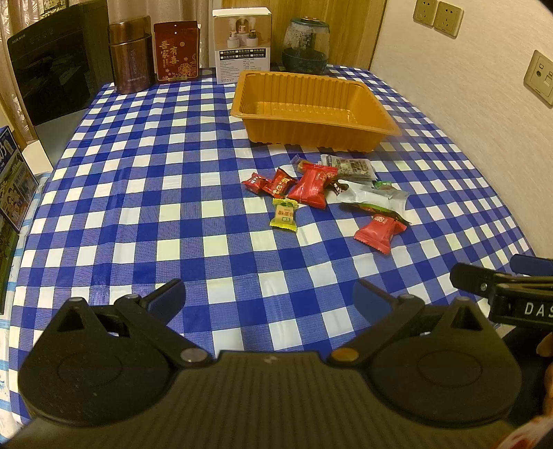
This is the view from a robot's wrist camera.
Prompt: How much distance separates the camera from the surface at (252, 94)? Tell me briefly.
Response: The z-distance from the camera to the surface at (252, 94) is 496 millimetres.

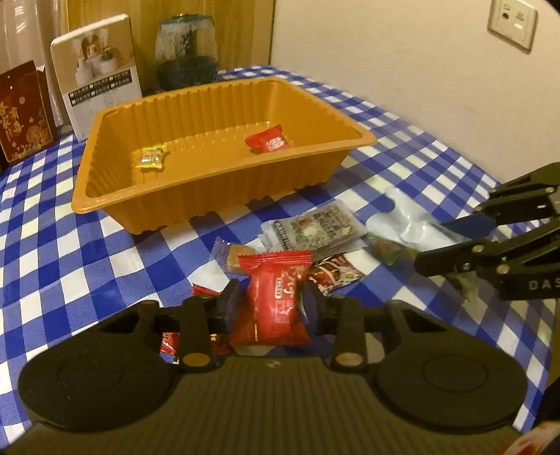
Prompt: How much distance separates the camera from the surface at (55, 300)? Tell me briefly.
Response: The z-distance from the camera to the surface at (55, 300) is 157 millimetres.

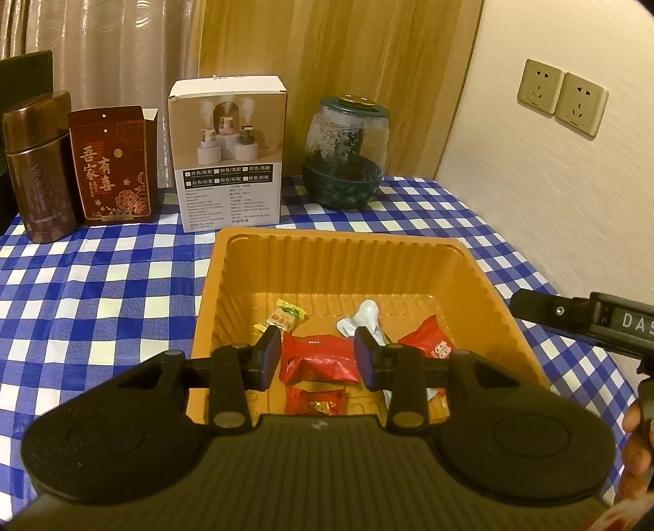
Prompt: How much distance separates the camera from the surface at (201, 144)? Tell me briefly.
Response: The z-distance from the camera to the surface at (201, 144) is 312 millimetres.

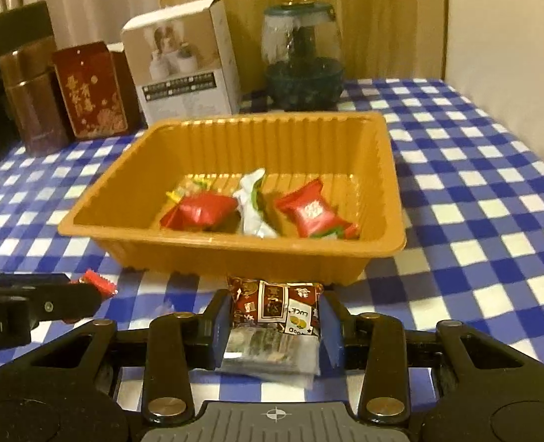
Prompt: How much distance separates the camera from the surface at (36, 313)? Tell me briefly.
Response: The z-distance from the camera to the surface at (36, 313) is 134 millimetres.

